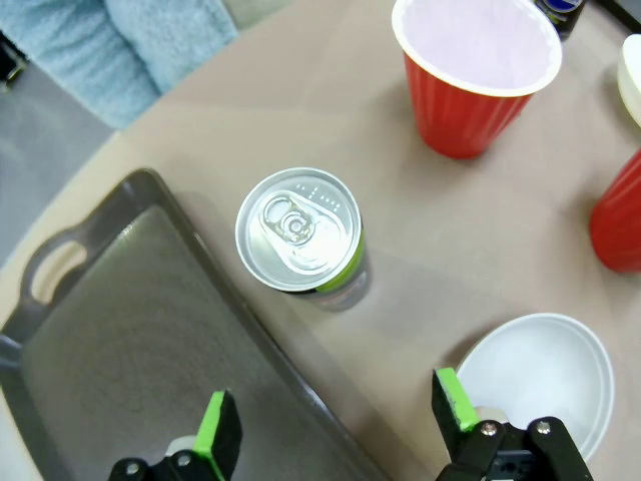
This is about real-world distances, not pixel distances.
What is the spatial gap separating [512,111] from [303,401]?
218 mm

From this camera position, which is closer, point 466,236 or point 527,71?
point 527,71

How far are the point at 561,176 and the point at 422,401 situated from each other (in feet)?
0.683

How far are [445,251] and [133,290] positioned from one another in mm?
225

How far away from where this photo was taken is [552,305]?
0.225 metres

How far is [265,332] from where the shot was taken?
0.231 metres

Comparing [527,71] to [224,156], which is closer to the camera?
[527,71]

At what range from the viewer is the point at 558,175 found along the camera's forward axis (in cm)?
24.5

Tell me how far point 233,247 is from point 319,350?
92 millimetres

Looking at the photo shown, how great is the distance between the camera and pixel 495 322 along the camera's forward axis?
22.6 cm

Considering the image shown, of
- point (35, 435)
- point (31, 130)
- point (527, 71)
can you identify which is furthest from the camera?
point (31, 130)

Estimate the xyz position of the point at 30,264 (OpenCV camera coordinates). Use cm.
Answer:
(-26.0, 1.4, 26.4)

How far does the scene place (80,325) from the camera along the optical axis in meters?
0.247

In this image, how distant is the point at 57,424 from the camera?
23.4 centimetres

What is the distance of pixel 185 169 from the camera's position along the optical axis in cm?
26.4

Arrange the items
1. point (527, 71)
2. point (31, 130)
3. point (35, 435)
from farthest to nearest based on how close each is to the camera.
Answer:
1. point (31, 130)
2. point (35, 435)
3. point (527, 71)

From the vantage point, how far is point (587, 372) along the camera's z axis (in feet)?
0.612

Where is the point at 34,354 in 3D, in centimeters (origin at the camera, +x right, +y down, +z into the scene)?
(-24.7, 9.4, 24.7)

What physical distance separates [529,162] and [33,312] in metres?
0.441

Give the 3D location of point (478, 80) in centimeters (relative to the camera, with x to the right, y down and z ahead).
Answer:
(11.5, -11.6, 21.6)

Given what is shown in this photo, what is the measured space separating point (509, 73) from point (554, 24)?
0.148 metres

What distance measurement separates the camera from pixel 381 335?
23.1cm

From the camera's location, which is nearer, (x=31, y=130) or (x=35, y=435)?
(x=35, y=435)
